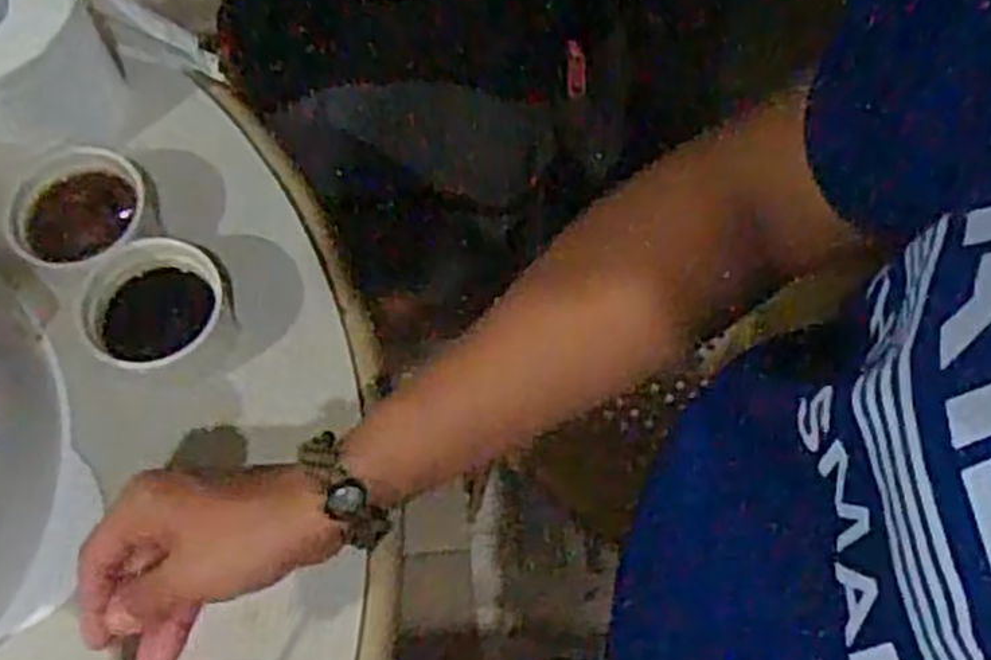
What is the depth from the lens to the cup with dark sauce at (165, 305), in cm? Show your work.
Opposite edges: (81, 305), (233, 305)
Real size across the view ≈ 8.5 cm
Size in the image = 233 - 81 = 152 px
Focal length ≈ 1000 px
Depth = focal length * real size / size in the image = 1000 * 8.5 / 152 = 55.9 cm
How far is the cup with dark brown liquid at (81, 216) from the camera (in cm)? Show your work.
Opposite edges: (9, 210), (154, 210)
Real size across the view ≈ 8.4 cm
Size in the image = 154 - 9 = 145 px
Depth = focal length * real size / size in the image = 1000 * 8.4 / 145 = 57.9 cm
